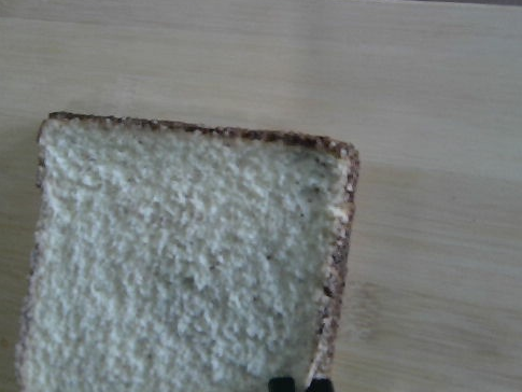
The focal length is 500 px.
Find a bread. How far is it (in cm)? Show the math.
Position in the image: (189, 255)
Endpoints: (32, 254), (344, 283)
Span in pixels = √((344 - 32)² + (283 - 254)²) = 313 px
True span ≈ 9.4 cm
Distance from the camera = focal length · true span / span in pixels = 500 · 9.4 / 313 = 15.0 cm
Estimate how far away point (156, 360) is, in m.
0.14
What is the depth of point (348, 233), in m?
0.14
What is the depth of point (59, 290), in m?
0.15
